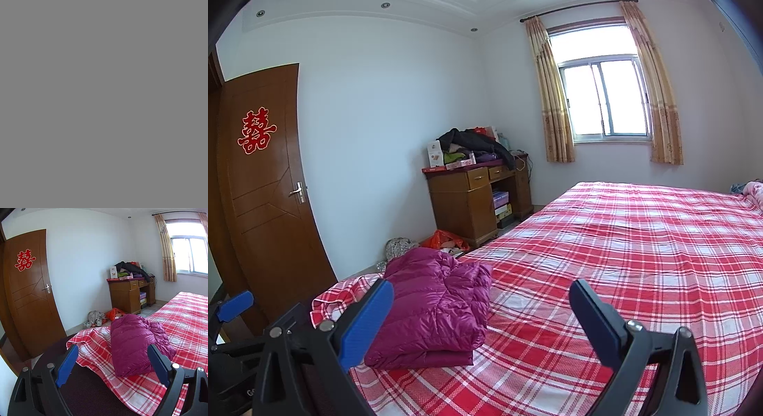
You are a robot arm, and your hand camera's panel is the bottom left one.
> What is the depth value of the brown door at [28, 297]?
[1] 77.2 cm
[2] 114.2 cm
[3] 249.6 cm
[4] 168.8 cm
[2]
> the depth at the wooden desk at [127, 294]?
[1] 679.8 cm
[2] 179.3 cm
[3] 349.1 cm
[2]
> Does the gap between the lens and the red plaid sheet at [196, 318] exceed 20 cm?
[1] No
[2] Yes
[2]
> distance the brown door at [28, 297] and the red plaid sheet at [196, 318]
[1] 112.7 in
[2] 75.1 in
[2]
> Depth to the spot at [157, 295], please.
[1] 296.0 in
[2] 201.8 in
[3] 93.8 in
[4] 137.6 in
[3]
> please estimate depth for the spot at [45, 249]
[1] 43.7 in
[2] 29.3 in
[1]
